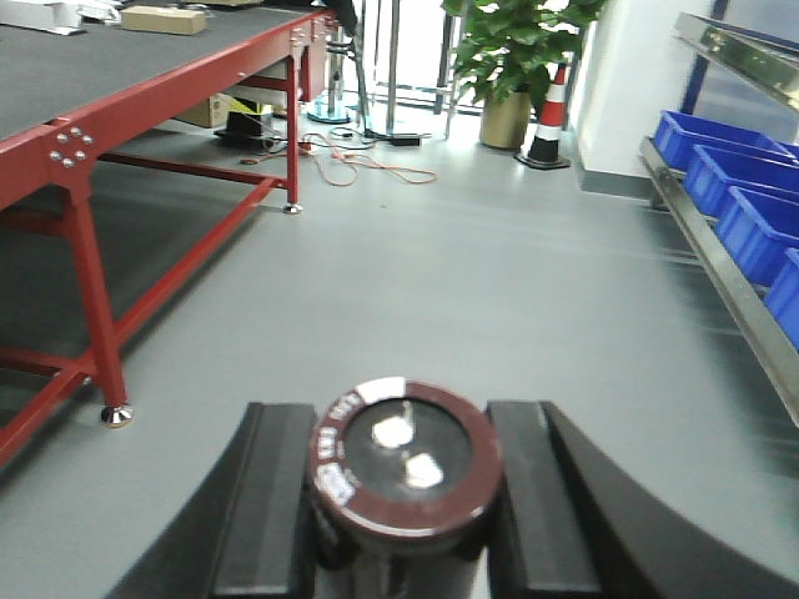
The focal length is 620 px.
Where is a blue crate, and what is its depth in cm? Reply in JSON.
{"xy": [681, 131], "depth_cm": 241.5}
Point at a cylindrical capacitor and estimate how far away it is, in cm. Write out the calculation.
Pixel: (406, 464)
Opposite edges: (312, 487), (498, 487)
Size in the image = 498 − 312 = 186 px
True size ≈ 2.8 cm
Distance = focal length × true size / size in the image = 620 × 2.8 / 186 = 9.3 cm
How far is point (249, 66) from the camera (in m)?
1.968
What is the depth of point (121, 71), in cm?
155.7
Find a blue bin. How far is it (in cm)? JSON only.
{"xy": [758, 227], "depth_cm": 172.0}
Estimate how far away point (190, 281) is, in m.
2.147
